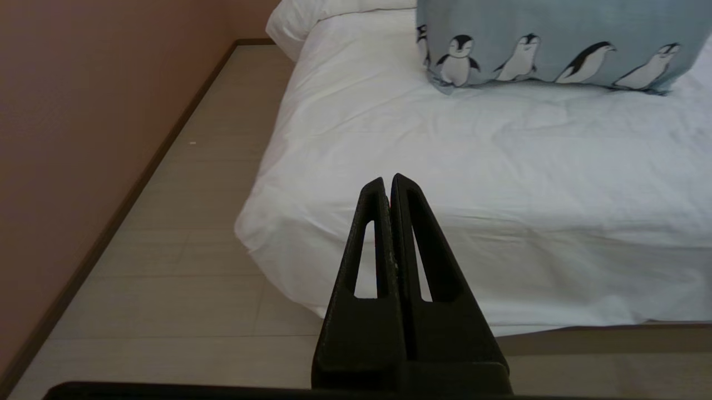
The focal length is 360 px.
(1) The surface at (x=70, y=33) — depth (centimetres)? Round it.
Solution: 114 centimetres
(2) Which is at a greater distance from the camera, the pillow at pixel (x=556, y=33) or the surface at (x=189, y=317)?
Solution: the surface at (x=189, y=317)
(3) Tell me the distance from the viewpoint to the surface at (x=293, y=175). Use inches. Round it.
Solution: 23 inches
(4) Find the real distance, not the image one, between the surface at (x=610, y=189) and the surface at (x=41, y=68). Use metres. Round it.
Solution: 1.43 metres
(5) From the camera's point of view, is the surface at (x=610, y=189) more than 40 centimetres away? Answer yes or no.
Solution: yes
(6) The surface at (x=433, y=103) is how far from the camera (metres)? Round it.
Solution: 0.70 metres
